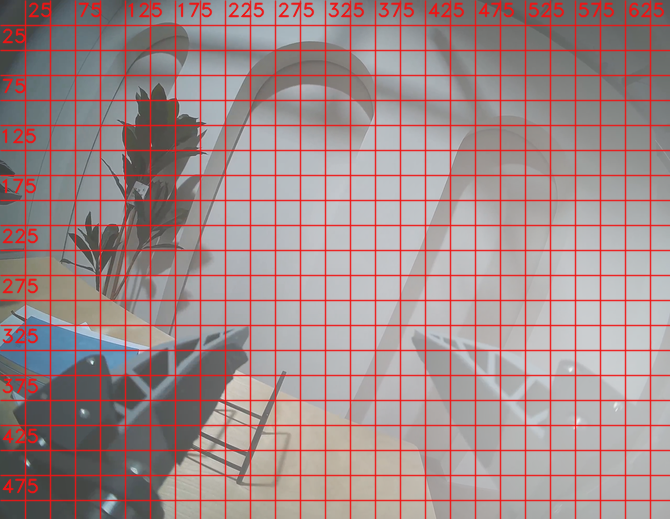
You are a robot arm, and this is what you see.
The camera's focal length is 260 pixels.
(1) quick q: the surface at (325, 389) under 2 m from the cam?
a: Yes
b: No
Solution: a
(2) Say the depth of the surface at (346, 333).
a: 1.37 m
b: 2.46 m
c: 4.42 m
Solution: a
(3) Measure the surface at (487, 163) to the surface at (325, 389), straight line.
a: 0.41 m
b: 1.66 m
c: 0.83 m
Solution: b
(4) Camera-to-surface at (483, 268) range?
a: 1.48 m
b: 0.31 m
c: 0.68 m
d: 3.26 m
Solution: a
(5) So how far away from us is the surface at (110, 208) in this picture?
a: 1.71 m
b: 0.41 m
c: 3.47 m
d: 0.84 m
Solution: a
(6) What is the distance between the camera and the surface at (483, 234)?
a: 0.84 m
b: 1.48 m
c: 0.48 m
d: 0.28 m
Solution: b
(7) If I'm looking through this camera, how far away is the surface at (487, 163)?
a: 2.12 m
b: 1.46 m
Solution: b
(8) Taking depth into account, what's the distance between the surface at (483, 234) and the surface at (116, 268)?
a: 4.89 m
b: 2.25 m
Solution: b
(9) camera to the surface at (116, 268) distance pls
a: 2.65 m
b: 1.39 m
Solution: b
